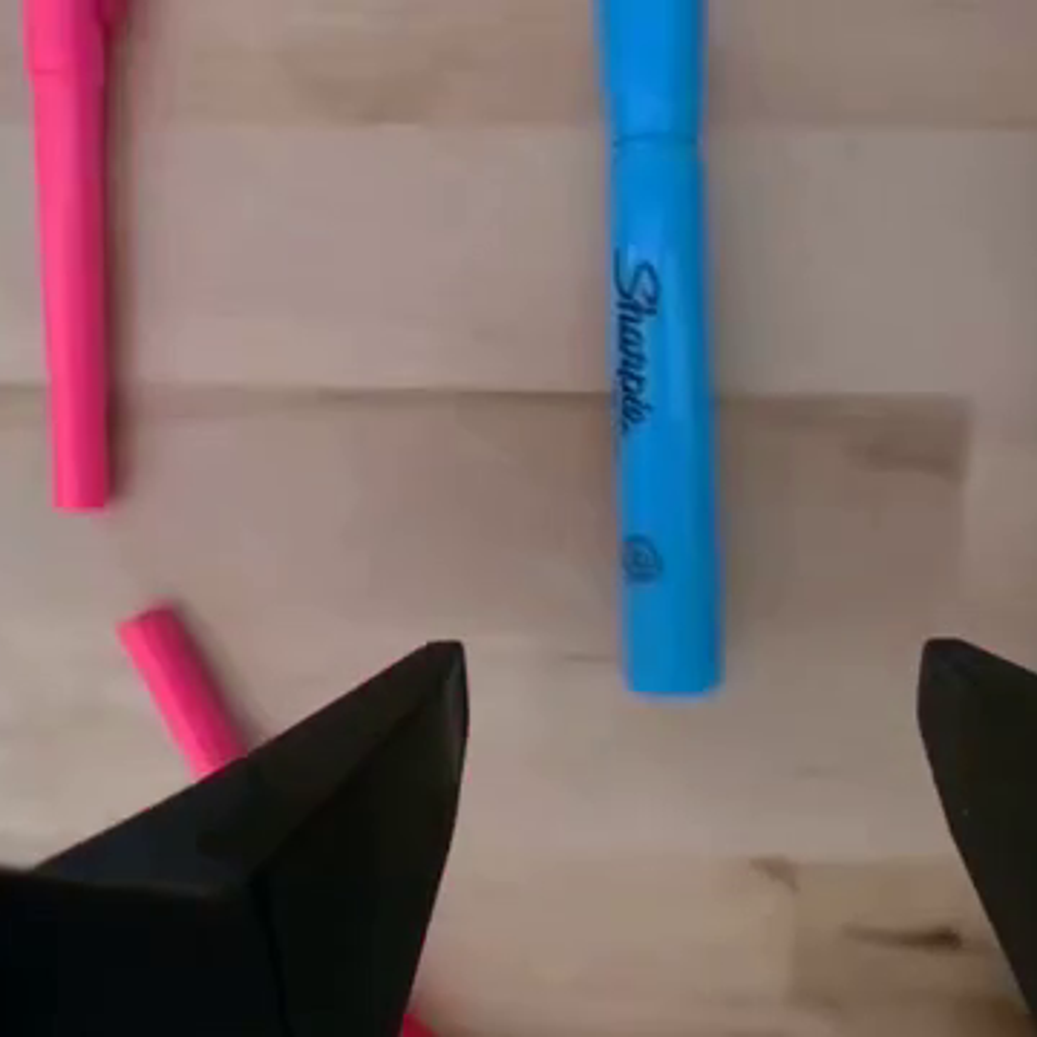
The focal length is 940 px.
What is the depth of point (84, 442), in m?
0.174
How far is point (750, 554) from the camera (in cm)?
19.2
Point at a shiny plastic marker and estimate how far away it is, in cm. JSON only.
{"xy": [70, 76], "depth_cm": 15.8}
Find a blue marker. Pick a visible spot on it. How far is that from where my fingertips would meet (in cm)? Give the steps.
Where the fingertips would meet: pixel (705, 691), depth ≈ 11.0 cm
Blue marker: pixel (640, 87), depth ≈ 15.1 cm
Ahead = object depth - fingertip depth = 15.1 - 11.0 = 4.1 cm
Right of the fingertips ≈ -0.7 cm
Down from the fingertips ≈ -9.1 cm
Straight-line distance = sqrt(ahead^2 + right^2 + down^2) = sqrt(4.1^2 + (-0.7)^2 + (-9.1)^2) = 10.0 cm
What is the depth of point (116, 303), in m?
0.177
